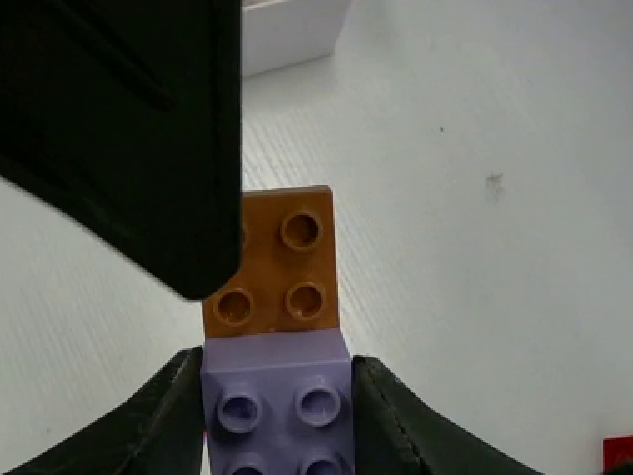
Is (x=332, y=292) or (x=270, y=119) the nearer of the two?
(x=332, y=292)

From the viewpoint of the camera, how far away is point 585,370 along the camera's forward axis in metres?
0.407

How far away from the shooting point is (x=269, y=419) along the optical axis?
132 mm

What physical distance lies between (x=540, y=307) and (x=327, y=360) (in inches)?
12.52

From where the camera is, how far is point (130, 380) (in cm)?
35.9

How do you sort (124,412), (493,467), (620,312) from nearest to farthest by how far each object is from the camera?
(493,467)
(124,412)
(620,312)

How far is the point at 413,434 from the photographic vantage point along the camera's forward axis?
0.308 feet

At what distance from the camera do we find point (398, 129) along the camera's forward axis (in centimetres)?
44.9

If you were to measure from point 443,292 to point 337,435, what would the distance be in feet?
0.941

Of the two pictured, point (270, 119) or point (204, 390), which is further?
point (270, 119)

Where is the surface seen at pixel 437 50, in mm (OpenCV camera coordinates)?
(85, -132, 478)

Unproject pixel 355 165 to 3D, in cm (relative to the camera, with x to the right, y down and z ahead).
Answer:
(2.5, -4.6, 43.3)

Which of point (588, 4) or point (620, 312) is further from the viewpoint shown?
point (588, 4)

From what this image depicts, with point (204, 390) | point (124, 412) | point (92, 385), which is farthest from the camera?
point (92, 385)

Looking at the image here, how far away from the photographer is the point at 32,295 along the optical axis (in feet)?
1.206

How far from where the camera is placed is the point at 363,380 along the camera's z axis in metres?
0.124

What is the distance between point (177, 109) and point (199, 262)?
0.028 metres

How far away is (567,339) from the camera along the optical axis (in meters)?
0.413

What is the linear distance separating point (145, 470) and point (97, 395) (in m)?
0.292

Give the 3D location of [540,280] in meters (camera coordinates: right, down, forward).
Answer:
(0.142, 0.028, 0.425)

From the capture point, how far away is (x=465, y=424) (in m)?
0.382

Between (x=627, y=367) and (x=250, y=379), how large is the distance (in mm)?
353

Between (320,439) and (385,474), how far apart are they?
38mm
